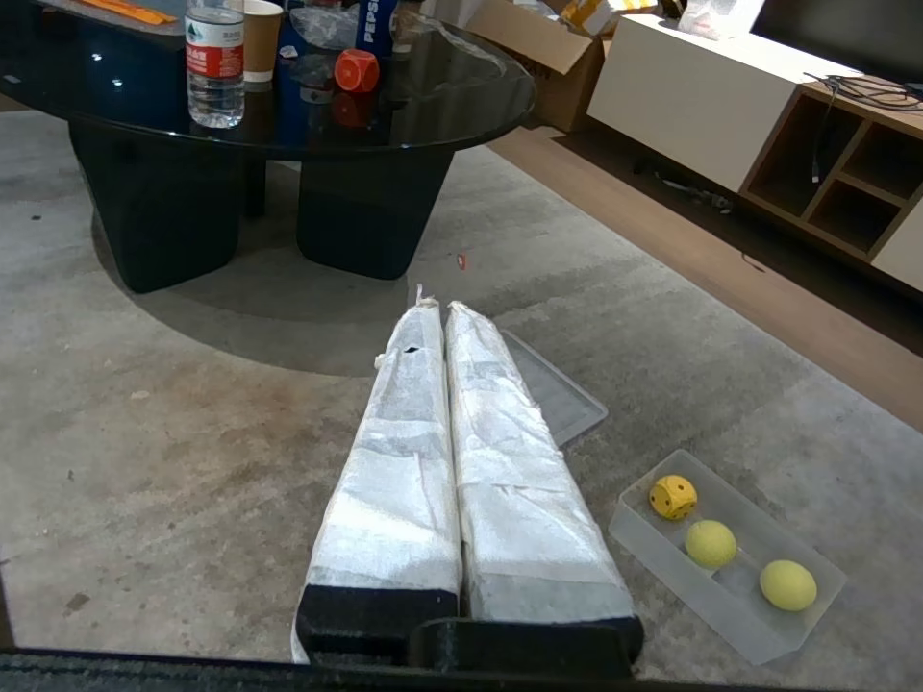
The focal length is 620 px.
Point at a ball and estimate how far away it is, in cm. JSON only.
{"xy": [789, 587], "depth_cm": 84.8}
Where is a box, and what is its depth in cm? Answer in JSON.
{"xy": [559, 54], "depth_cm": 220.7}
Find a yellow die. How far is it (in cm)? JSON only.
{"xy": [674, 496], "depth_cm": 94.2}
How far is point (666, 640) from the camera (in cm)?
82.0
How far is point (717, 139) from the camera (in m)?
1.809
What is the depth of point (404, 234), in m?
1.257
